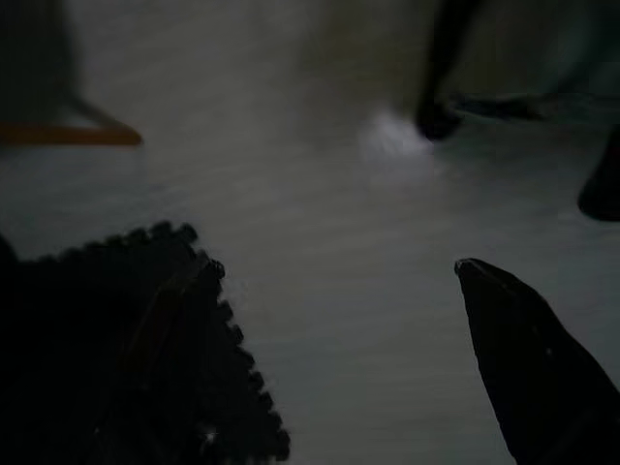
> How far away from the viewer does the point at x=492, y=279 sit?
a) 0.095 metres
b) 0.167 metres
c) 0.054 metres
a
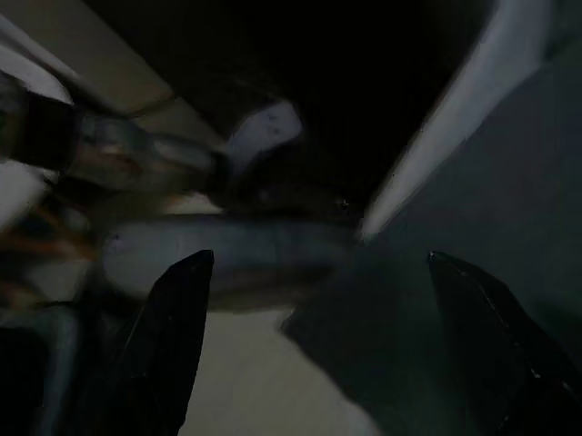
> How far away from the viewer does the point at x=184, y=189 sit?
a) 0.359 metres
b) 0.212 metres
a
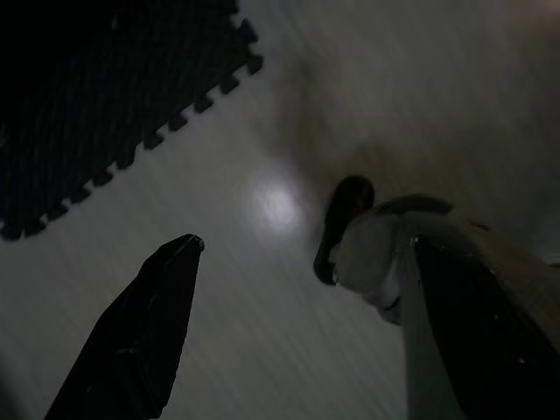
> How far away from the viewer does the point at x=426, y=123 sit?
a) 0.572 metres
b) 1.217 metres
a
